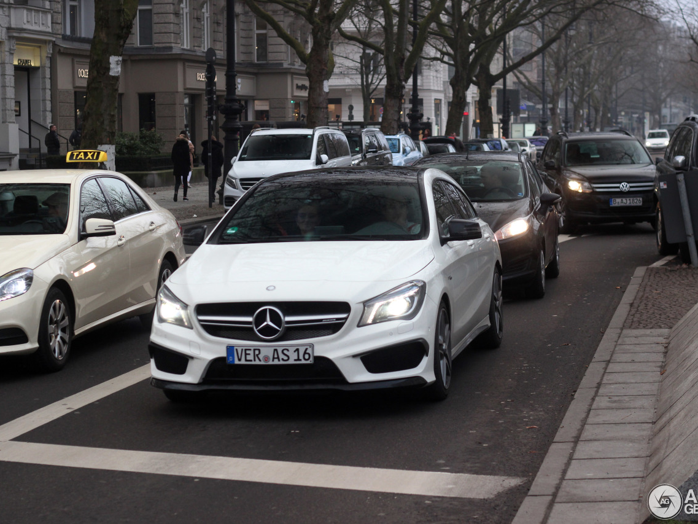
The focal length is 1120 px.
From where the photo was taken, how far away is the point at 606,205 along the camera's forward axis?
62.6ft

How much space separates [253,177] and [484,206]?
37.8 feet

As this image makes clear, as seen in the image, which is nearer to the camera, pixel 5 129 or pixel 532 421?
pixel 532 421

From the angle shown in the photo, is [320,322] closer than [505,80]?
Yes

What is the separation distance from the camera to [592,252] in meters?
16.7

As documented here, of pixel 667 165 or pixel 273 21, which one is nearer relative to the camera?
pixel 667 165

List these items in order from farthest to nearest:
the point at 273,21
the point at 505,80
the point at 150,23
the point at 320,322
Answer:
the point at 505,80 > the point at 150,23 > the point at 273,21 > the point at 320,322

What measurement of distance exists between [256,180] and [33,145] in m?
19.0

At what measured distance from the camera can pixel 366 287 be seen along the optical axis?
646 centimetres

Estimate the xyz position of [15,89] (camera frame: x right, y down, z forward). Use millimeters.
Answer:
(-11574, -5990, 38834)

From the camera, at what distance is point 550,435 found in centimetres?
627

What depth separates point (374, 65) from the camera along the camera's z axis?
68943 millimetres

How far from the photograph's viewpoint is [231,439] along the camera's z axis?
622 cm

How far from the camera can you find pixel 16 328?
306 inches

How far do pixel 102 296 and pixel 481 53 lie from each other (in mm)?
41794

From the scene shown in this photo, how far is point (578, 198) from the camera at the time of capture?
19.2 m

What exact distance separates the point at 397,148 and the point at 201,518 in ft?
89.2

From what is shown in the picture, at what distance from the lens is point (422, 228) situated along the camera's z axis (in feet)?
24.4

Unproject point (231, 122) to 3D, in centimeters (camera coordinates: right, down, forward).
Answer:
(-287, -341, 2735)

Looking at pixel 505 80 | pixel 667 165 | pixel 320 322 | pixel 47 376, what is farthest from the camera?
pixel 505 80

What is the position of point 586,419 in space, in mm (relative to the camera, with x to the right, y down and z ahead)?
(1362, 904, 6423)

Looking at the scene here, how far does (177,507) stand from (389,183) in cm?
352

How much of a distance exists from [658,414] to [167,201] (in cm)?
2299
